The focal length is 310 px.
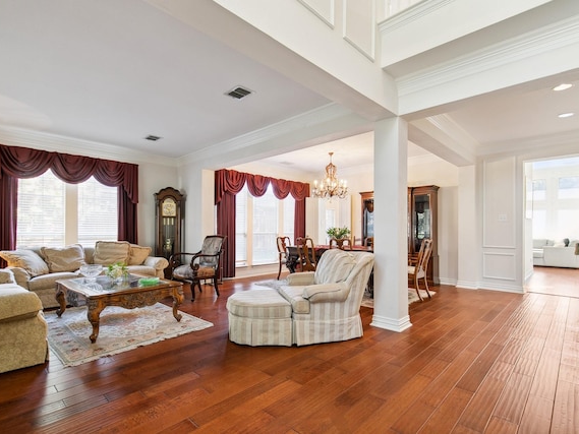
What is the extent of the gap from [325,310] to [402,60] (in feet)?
7.90

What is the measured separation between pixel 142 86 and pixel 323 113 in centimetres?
210

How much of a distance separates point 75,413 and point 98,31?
105 inches

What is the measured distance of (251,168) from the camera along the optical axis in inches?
282

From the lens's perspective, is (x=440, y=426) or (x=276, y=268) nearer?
(x=440, y=426)

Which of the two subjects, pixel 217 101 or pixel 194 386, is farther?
pixel 217 101

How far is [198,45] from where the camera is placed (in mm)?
2559

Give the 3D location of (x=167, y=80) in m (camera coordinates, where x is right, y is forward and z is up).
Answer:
(-1.26, 3.19, 1.40)

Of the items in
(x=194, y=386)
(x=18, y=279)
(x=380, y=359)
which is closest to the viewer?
(x=194, y=386)

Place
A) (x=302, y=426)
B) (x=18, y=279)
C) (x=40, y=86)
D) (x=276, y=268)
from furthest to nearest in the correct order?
(x=276, y=268) > (x=18, y=279) > (x=40, y=86) > (x=302, y=426)

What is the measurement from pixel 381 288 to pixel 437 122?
2353 millimetres

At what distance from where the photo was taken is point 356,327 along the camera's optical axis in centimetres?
315

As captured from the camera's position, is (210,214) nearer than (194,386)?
No

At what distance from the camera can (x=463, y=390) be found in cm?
217

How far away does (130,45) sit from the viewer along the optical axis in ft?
8.35

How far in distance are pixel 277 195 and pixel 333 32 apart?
5270 mm

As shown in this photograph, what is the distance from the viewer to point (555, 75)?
8.29 feet

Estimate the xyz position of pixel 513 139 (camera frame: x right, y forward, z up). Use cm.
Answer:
(375, 543, 130)

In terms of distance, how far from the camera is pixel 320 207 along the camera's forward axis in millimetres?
8428

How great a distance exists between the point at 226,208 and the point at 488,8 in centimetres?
530

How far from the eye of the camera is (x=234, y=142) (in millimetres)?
5354

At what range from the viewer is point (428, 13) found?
266 centimetres

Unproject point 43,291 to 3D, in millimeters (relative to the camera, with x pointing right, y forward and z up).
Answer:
(-3217, 3980, -970)
